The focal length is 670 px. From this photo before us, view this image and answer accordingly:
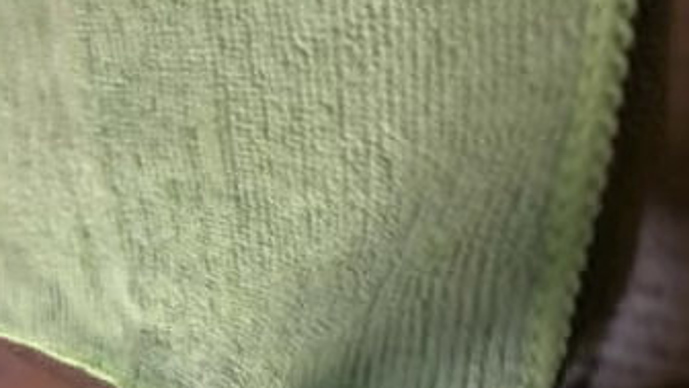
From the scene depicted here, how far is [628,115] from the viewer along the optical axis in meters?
0.072

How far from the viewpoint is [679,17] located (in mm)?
67

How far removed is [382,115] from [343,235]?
19mm

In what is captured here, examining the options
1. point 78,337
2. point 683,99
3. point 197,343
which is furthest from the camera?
point 78,337

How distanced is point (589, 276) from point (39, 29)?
0.110 m

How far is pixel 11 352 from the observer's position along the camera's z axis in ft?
0.616

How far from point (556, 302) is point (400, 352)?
0.077 feet

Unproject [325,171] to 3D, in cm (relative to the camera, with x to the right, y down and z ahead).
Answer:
(-0.3, -0.3, 9.8)

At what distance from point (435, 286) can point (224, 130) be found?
0.044m

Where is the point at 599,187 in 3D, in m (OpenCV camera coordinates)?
(0.029, -0.001, 0.073)

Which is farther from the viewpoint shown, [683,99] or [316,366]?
[316,366]

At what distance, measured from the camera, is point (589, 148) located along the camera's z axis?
0.237ft

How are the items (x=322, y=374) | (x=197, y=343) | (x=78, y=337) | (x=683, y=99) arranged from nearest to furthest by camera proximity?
(x=683, y=99) < (x=322, y=374) < (x=197, y=343) < (x=78, y=337)

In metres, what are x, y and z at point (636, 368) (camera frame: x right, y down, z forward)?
(0.037, 0.022, 0.079)

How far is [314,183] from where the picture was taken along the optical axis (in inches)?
3.92

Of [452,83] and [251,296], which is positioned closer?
[452,83]

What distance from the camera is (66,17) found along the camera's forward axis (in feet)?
0.415

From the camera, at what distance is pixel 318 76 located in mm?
94

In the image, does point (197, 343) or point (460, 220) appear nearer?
point (460, 220)

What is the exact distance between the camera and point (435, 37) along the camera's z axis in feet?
0.269

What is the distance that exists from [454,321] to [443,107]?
27 mm

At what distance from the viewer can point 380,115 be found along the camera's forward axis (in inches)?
3.53
